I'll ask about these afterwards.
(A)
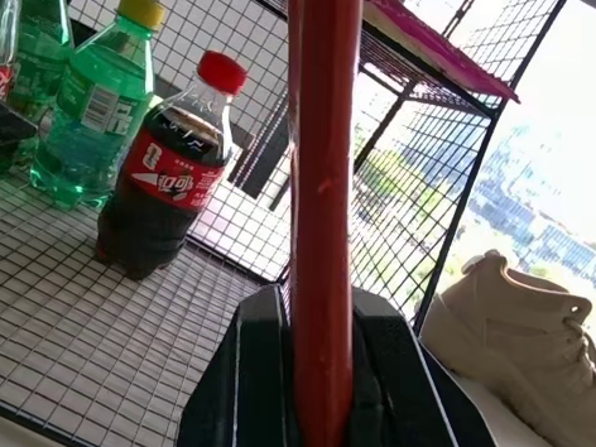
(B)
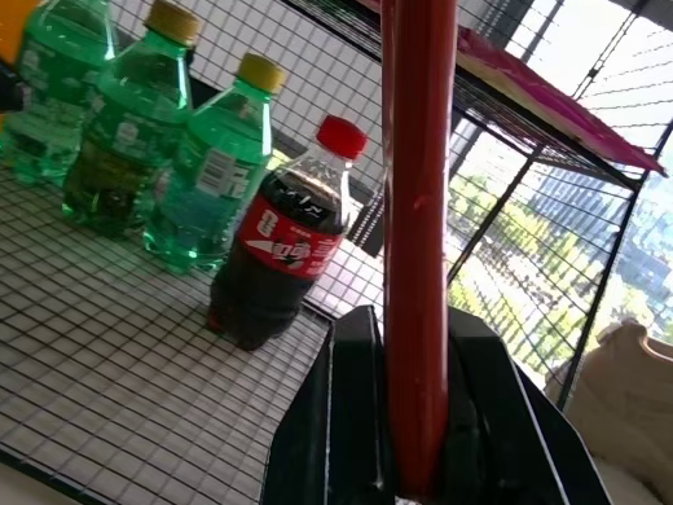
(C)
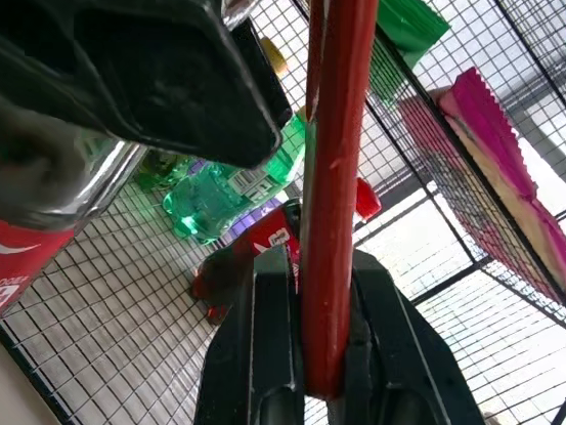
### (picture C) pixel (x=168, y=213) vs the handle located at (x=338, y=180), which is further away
pixel (x=168, y=213)

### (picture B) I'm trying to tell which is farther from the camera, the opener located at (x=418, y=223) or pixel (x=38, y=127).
pixel (x=38, y=127)

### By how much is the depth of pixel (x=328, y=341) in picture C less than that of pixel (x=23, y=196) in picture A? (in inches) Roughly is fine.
11 inches

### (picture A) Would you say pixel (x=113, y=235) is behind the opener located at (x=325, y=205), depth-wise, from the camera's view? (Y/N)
Y

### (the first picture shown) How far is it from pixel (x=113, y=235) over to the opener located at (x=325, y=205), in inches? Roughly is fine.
11 inches

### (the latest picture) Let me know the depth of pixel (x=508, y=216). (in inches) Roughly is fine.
8 inches

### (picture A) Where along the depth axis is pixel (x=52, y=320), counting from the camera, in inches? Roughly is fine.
10 inches

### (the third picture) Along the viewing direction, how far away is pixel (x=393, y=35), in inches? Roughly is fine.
8 inches

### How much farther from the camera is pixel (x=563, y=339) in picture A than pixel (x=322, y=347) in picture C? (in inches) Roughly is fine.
16 inches

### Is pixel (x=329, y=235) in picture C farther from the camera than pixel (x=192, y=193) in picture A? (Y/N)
N

